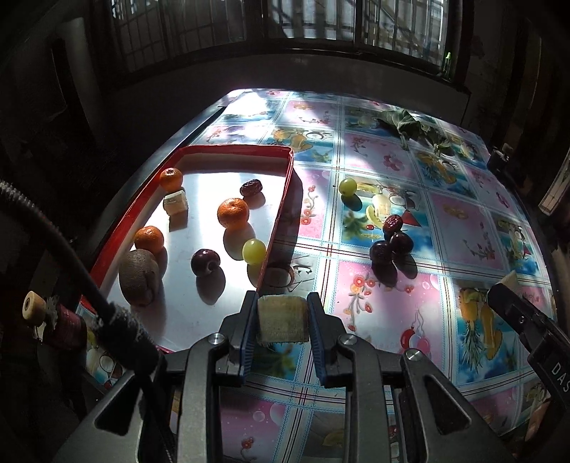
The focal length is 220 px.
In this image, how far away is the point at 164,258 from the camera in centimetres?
22.7

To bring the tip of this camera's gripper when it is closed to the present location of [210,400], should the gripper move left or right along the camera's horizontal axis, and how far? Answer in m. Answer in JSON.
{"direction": "left", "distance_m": 0.020}

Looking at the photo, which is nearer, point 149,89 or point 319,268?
point 319,268

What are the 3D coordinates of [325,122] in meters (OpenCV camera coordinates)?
(0.093, -0.257, 0.422)

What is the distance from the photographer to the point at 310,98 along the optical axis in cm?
49.2

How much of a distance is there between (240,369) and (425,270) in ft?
0.744

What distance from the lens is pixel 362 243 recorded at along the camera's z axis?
0.235m

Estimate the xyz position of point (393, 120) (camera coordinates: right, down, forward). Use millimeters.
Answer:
(270, -291, 426)

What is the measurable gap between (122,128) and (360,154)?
6.399 feet

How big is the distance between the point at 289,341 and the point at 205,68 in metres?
1.547

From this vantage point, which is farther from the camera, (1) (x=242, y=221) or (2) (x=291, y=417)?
(1) (x=242, y=221)

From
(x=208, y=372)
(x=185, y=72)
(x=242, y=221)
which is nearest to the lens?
(x=208, y=372)

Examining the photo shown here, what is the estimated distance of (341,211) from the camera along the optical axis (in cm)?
26.3

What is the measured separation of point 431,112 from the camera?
3.187ft

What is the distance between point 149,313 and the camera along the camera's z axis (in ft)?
0.613

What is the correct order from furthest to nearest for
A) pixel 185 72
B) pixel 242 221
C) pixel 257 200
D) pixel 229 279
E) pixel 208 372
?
pixel 185 72 → pixel 257 200 → pixel 242 221 → pixel 229 279 → pixel 208 372

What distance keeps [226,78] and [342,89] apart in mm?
709

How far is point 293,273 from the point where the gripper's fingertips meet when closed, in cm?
8.6

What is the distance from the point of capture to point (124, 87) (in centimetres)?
108.2

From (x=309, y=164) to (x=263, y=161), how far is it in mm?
70

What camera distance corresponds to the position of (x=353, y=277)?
21.0cm

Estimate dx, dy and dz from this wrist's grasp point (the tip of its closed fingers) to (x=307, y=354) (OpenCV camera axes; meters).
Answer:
(0.022, 0.062, 0.037)

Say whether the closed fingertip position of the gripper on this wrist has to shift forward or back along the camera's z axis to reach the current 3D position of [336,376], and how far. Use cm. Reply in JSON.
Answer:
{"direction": "back", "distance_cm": 6.8}

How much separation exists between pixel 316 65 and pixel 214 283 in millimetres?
1298

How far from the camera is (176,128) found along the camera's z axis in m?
1.323

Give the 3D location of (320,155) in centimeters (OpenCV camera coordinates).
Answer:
(6.1, -14.1, 33.8)

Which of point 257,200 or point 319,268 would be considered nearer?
point 319,268
